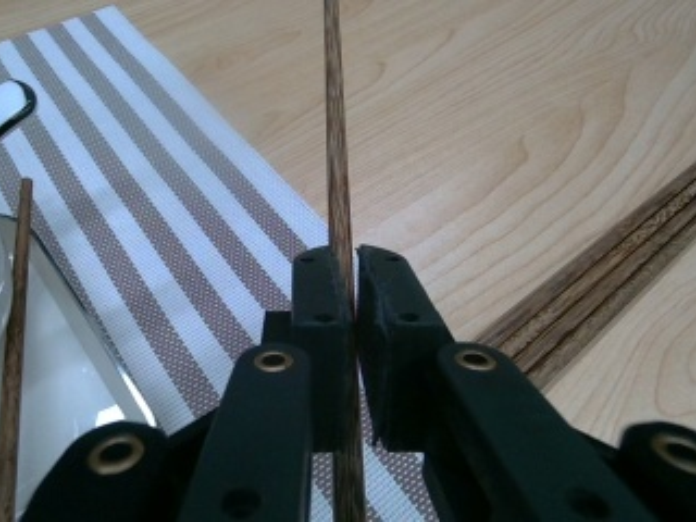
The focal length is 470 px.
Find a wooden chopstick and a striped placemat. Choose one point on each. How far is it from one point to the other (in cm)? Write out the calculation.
Wooden chopstick: at (542, 331), depth ~ 18.6 cm
Striped placemat: at (175, 225), depth ~ 21.9 cm
Gap in the image plane ~ 16.0 cm
Depth gap = 21.9 - 18.6 = 3.3 cm
Distance = sqrt(gap in the image plane**2 + depth gap**2) = sqrt(16.0**2 + 3.3**2) = 16.3 cm
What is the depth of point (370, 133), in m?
0.256
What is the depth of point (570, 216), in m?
0.226
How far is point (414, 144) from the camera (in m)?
0.251
